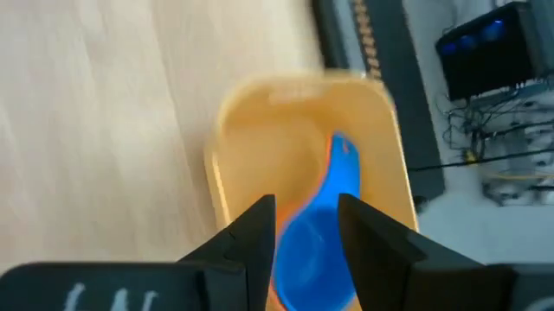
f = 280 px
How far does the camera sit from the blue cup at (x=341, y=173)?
It's roughly 0.209 meters from the lens.
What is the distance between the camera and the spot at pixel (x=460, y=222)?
The depth is 1.913 meters.
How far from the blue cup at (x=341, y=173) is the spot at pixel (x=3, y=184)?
Roughly 0.208 meters in a straight line.
